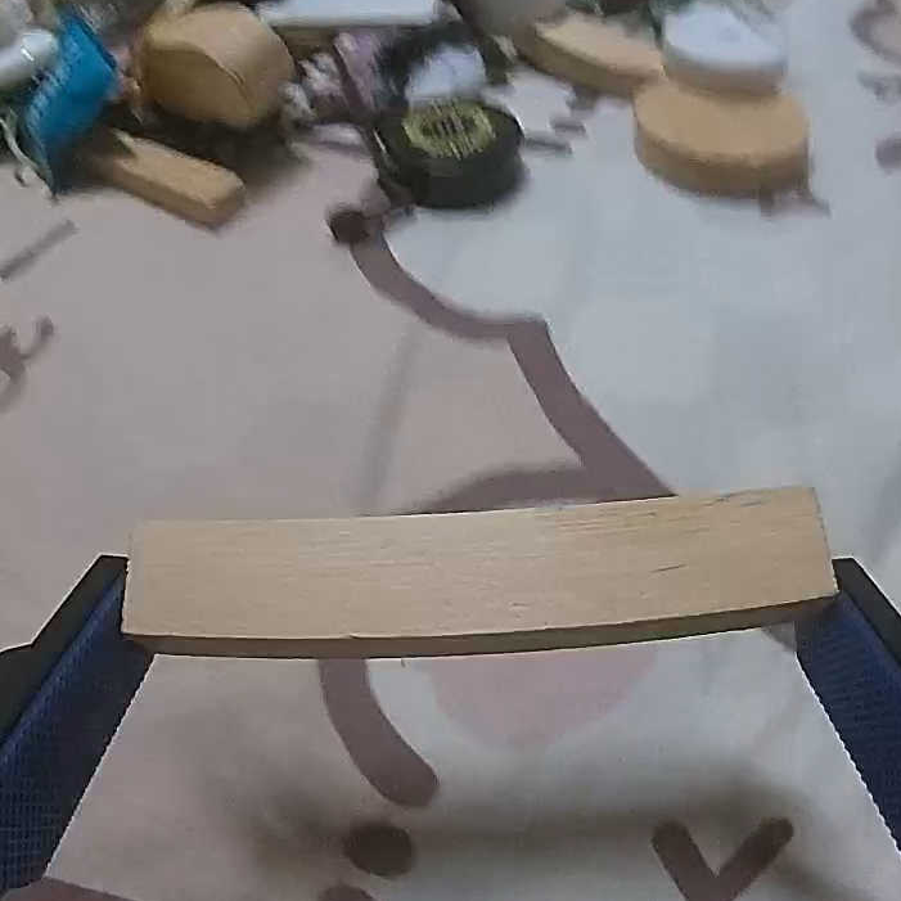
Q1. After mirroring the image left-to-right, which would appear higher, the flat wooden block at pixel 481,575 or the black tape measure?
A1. The black tape measure

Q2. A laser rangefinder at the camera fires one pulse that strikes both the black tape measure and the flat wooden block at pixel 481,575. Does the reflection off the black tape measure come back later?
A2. Yes

